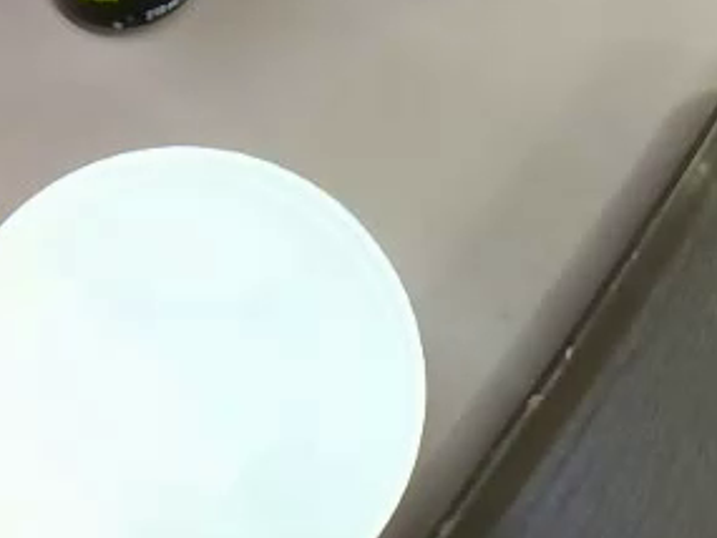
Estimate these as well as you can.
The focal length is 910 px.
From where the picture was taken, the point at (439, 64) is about 27.9 cm away.
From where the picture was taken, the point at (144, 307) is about 20.5 cm away.
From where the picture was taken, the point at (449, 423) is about 25.3 cm away.
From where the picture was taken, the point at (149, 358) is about 20.2 cm away.
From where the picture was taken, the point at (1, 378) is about 19.4 cm away.
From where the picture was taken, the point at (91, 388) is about 19.8 cm away.
